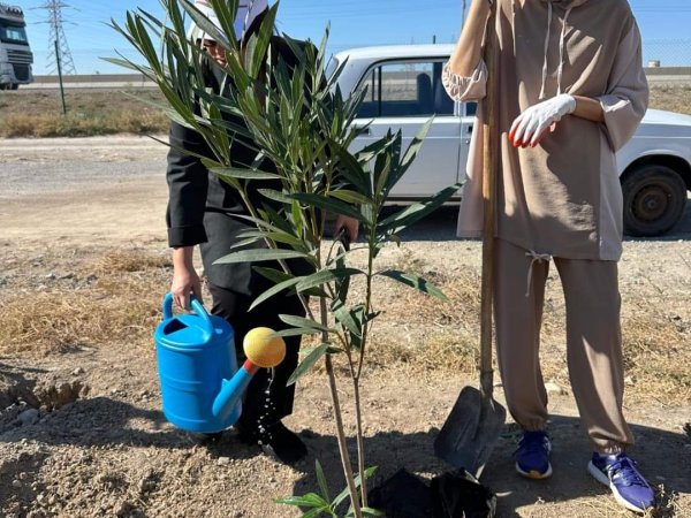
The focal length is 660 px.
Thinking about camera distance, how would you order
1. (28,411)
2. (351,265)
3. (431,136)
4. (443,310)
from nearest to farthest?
(28,411) → (443,310) → (351,265) → (431,136)

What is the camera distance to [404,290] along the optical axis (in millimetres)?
4691

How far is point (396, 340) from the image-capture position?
3922 mm

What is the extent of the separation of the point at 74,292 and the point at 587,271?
3624 mm

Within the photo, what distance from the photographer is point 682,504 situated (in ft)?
7.59

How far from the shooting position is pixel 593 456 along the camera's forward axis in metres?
2.46

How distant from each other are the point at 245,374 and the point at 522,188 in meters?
1.11

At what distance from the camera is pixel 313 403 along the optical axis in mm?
3148

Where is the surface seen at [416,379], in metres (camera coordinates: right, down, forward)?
(0.36, 0.62, 3.40)

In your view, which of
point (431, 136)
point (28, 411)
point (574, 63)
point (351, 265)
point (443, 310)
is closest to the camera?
point (574, 63)

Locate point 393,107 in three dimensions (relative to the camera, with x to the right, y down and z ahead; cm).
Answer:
(45, -143, 624)

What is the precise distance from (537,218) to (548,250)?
0.38 feet

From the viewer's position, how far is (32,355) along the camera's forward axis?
3.64m

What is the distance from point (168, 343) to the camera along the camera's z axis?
2.10 m

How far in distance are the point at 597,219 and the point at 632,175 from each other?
15.1 ft

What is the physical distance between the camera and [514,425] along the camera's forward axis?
9.59 ft

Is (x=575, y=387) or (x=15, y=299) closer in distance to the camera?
(x=575, y=387)

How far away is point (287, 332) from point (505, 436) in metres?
1.55

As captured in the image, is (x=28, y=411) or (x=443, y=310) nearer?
(x=28, y=411)

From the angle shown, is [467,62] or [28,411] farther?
[28,411]

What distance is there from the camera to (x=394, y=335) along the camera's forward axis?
400cm

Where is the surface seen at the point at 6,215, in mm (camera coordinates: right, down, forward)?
(-3950, -503, 7719)

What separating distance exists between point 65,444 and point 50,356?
1.15 m
